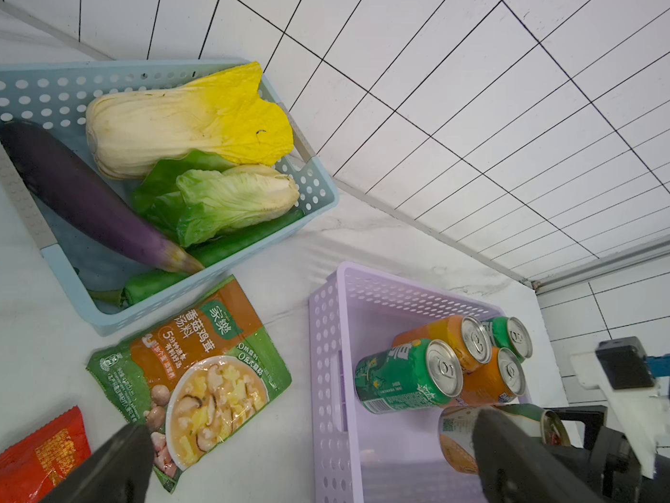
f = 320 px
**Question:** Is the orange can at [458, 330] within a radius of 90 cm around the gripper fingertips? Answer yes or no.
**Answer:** Yes.

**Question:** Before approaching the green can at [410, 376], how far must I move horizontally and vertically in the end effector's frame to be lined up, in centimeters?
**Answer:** right by 11.8, down by 16.8

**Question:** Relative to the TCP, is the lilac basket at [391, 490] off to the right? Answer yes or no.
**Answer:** Yes.

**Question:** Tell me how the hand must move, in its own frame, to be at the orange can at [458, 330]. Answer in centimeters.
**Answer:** right by 19.5, down by 16.4, forward by 24.1

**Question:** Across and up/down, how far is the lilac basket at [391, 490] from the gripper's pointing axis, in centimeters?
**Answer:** right by 11.4, down by 32.0

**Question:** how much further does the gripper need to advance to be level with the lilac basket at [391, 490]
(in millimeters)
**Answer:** 158

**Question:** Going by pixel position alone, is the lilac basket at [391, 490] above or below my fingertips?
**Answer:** Below.

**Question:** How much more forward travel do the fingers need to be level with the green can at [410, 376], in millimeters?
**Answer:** 178

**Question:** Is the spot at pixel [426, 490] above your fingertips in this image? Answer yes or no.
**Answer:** No.

